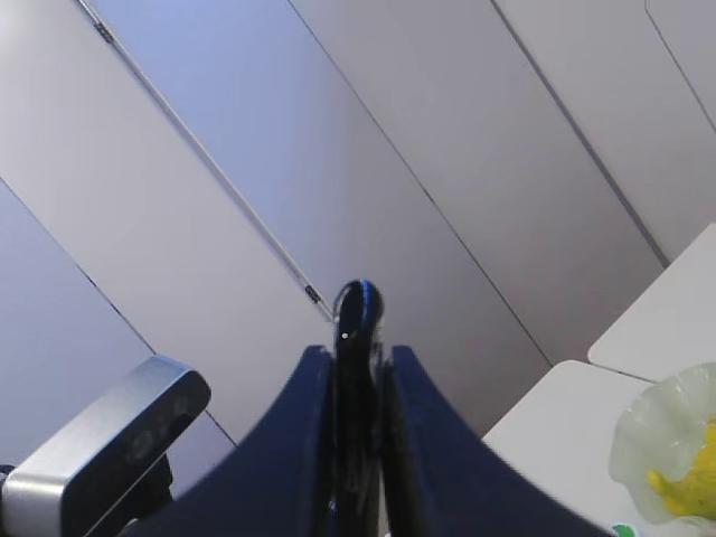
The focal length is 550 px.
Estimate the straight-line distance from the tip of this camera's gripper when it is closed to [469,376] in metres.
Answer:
1.484

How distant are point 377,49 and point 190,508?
147.9 cm

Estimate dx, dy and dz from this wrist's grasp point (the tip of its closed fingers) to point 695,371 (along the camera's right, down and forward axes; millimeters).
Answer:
(402, 124, 542)

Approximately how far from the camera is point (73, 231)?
1.265 meters

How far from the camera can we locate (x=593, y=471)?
705mm

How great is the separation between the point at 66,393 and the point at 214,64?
2.731 feet

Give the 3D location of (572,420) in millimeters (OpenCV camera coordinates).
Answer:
(310, 253, 810)

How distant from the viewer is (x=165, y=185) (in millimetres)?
1309

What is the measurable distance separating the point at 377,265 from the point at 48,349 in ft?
2.614

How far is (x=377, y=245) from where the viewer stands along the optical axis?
1.467m

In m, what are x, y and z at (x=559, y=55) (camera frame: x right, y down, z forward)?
(0.520, -0.501, 1.442)

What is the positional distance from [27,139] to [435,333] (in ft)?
3.620

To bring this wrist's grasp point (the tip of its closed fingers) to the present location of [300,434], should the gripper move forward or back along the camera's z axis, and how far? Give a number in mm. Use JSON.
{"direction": "back", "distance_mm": 39}

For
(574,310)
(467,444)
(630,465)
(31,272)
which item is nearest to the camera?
(467,444)

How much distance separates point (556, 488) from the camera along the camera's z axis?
28.36 inches

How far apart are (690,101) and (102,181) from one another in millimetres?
1337

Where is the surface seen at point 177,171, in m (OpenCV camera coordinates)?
(-0.437, -0.181, 1.315)

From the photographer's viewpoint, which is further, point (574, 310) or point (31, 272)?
point (574, 310)

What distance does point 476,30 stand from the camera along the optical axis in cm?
148.2

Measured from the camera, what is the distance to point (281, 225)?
1.400 m

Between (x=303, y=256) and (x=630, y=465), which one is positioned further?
(x=303, y=256)

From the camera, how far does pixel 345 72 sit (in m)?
1.422

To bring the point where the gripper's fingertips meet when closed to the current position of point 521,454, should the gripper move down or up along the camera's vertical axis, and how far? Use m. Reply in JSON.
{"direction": "down", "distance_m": 0.281}

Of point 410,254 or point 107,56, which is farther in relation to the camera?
point 410,254

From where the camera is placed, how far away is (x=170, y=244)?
1.313 meters

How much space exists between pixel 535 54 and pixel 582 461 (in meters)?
1.145

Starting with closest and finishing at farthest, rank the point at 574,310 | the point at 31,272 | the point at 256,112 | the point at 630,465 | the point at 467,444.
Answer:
the point at 467,444, the point at 630,465, the point at 31,272, the point at 256,112, the point at 574,310
